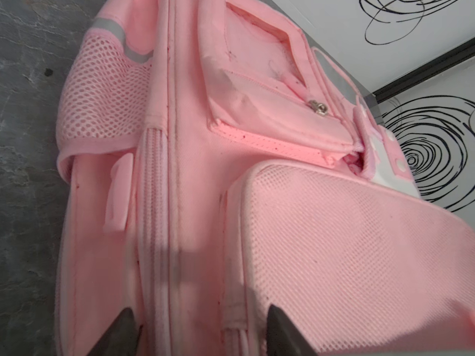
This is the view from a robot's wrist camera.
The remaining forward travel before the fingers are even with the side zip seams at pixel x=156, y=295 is 0.005 m.
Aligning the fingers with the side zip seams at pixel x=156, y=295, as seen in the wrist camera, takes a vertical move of 0.006 m up.
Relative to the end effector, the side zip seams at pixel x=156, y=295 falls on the left.
